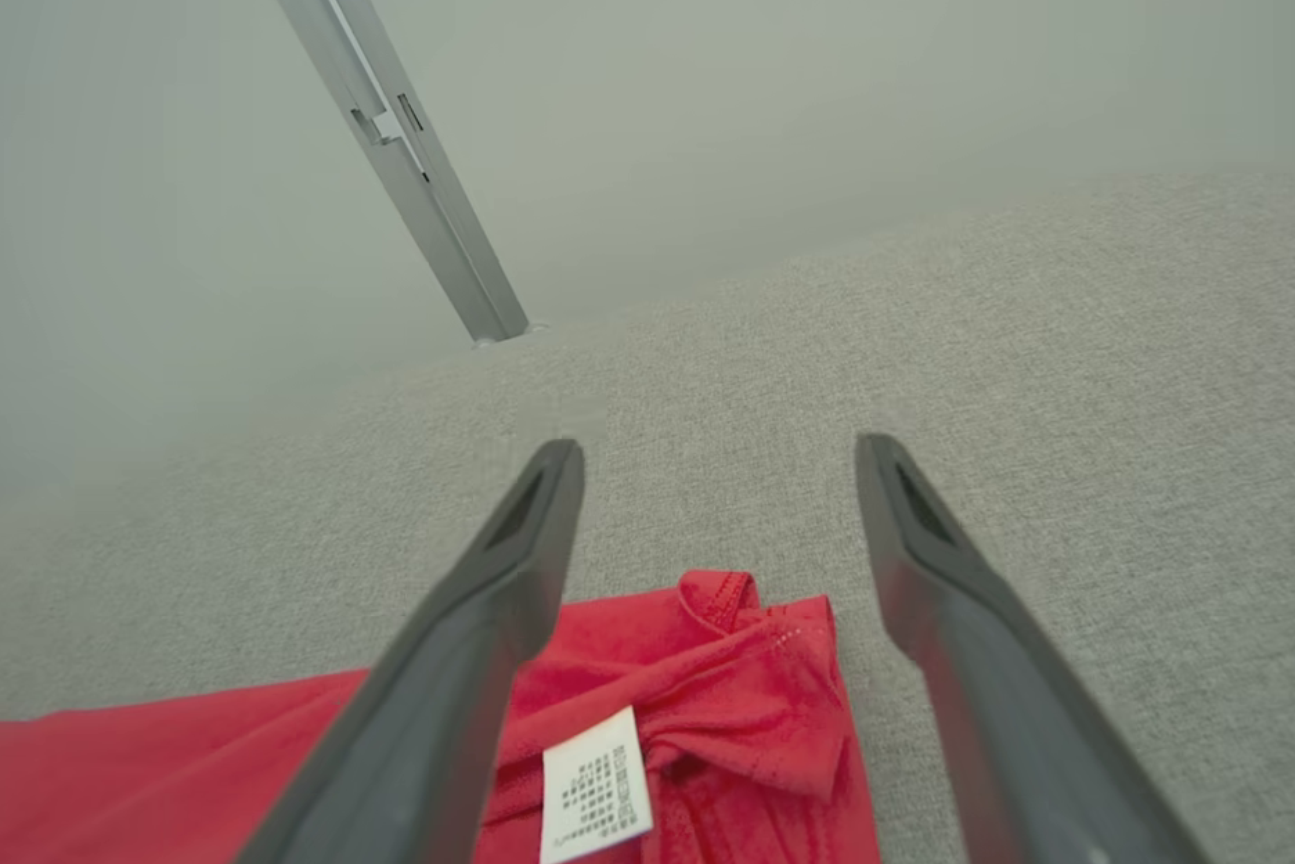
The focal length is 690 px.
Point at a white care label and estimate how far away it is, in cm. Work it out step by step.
Position in the image: (592, 767)
Endpoints: (577, 736), (598, 849)
Apparent size = √((598 − 577)² + (849 − 736)²) = 115 px
True size ≈ 2.8 cm
Depth = focal length × true size ÷ apparent size = 690 × 2.8 ÷ 115 = 16.8 cm
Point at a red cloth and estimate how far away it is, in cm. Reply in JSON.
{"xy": [82, 805], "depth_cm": 22.7}
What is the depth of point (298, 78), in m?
0.639
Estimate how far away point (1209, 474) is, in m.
0.216
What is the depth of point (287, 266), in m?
0.748
